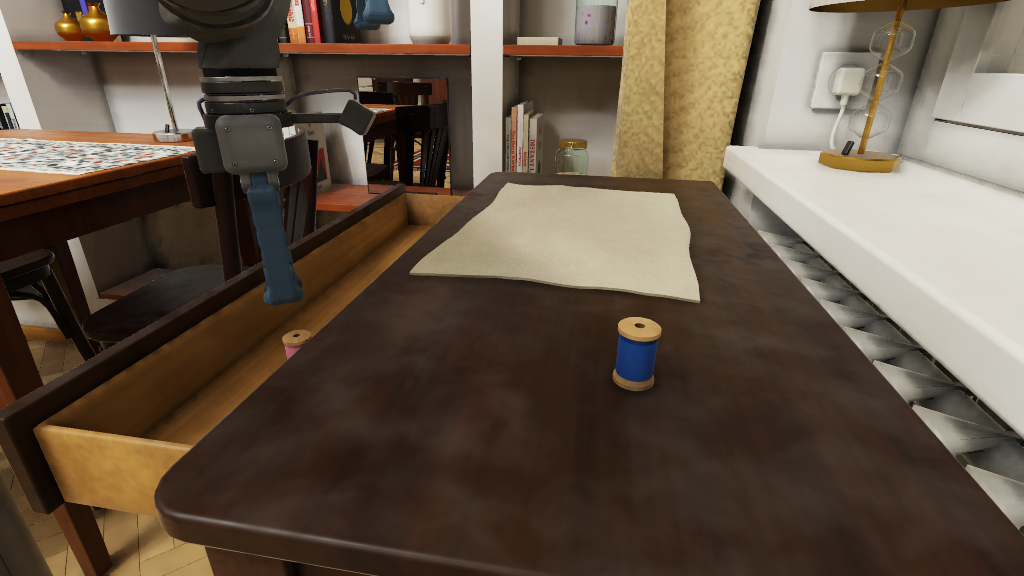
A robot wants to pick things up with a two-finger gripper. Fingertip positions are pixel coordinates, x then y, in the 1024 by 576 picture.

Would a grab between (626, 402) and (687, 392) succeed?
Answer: No

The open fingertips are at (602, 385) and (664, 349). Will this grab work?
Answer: Yes

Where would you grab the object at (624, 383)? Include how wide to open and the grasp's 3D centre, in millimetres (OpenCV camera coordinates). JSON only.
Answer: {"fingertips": [[597, 360], [672, 372]], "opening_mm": 50, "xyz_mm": [83, 53, 350]}

